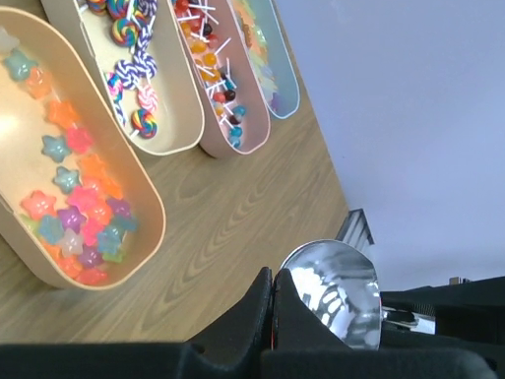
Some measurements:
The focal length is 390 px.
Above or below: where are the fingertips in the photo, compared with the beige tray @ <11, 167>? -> below
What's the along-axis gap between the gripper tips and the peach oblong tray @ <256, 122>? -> 32.9 cm
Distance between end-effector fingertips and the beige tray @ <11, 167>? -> 22.6 cm
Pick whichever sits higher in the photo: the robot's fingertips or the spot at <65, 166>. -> the spot at <65, 166>
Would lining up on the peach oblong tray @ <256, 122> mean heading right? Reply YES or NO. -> NO
